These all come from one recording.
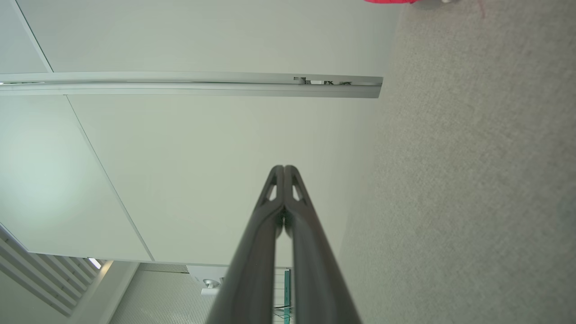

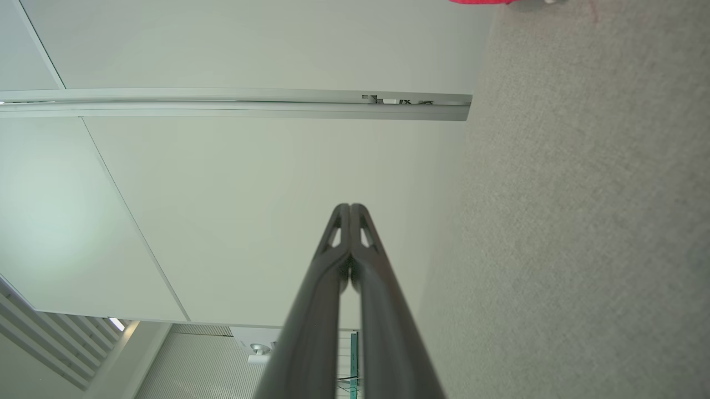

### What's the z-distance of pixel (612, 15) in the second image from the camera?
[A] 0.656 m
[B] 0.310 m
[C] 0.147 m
[C] 0.147 m

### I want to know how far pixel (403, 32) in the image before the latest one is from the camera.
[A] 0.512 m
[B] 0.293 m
[B] 0.293 m

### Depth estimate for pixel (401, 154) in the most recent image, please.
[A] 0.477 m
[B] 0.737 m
[B] 0.737 m

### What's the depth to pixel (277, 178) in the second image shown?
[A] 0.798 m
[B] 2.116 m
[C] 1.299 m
[A] 0.798 m

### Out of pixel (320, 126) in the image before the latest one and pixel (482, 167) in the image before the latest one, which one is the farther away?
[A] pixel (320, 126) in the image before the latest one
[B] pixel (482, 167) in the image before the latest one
[A] pixel (320, 126) in the image before the latest one

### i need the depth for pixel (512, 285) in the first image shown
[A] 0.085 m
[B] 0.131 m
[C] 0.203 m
[B] 0.131 m

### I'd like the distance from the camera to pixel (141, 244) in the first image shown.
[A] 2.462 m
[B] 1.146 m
[B] 1.146 m

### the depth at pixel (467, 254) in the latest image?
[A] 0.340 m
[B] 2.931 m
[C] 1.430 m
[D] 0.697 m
[A] 0.340 m

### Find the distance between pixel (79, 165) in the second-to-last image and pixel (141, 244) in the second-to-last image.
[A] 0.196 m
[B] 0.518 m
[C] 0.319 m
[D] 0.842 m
[B] 0.518 m

